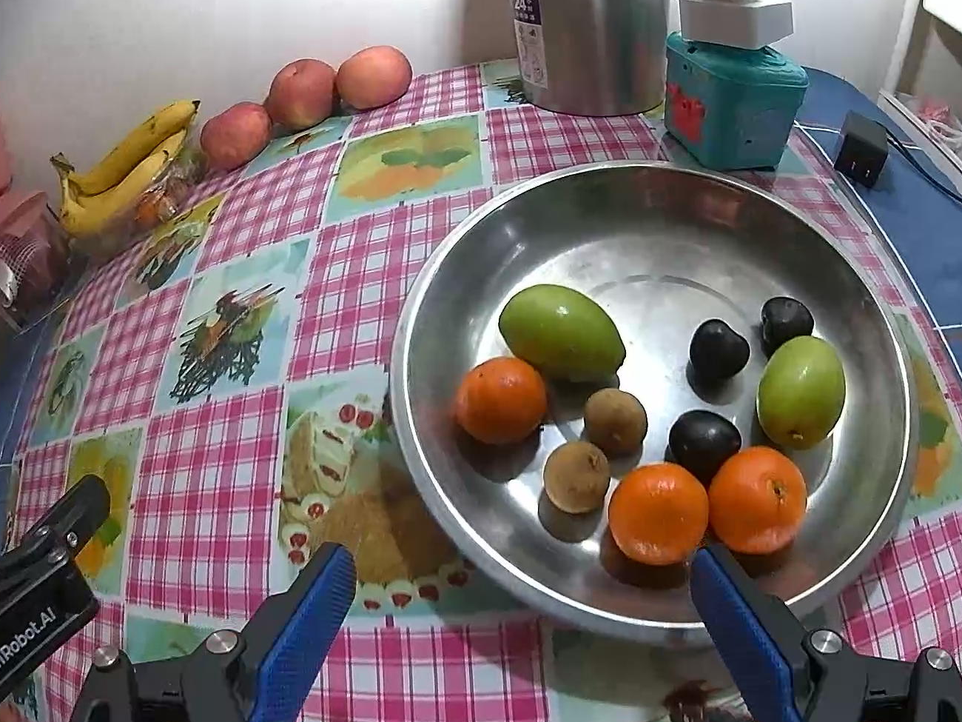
### Does hugging the right side of the frame give less or more clearance from the teal box located at 733,104 than hugging the left side?
less

### Which of the green fruit located at 552,327 or the dropped orange located at 659,504 survives longer if the picture is cropped upward from its bottom?
the green fruit

